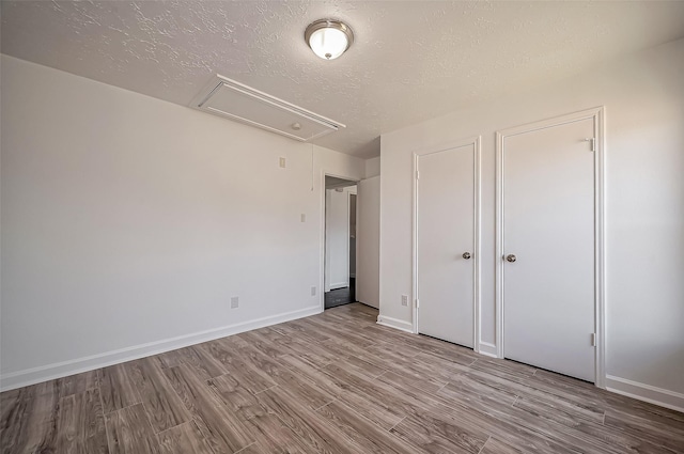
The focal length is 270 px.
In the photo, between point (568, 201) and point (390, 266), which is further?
point (390, 266)

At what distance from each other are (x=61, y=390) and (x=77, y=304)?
646 millimetres

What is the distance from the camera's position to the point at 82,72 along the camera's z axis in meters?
2.26

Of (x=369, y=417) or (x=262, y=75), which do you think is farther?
(x=262, y=75)

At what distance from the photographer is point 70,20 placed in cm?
172

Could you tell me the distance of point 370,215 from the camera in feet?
14.7

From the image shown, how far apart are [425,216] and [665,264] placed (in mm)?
1877

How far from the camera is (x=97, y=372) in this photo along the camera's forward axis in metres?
2.32

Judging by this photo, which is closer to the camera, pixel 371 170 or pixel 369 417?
pixel 369 417

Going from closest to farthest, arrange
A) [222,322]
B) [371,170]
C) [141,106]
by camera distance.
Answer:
[141,106] < [222,322] < [371,170]

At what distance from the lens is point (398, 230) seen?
350cm

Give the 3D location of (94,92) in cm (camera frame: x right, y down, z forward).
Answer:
(-221, -120, 239)

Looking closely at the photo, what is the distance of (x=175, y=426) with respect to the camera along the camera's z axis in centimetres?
169

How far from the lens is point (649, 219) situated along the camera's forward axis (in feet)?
6.42

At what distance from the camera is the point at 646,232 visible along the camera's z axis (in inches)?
77.4

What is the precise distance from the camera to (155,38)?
188cm

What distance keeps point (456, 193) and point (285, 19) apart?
7.41 ft

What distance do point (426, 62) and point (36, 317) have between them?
3710 millimetres

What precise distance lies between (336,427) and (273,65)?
2.65 m

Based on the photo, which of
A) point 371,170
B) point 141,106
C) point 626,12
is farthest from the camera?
point 371,170

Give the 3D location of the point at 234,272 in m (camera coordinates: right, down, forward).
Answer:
(-1.30, 0.56, 3.25)

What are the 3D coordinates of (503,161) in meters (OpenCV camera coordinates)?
(1.59, -0.64, 2.63)

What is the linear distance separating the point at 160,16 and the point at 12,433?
270cm
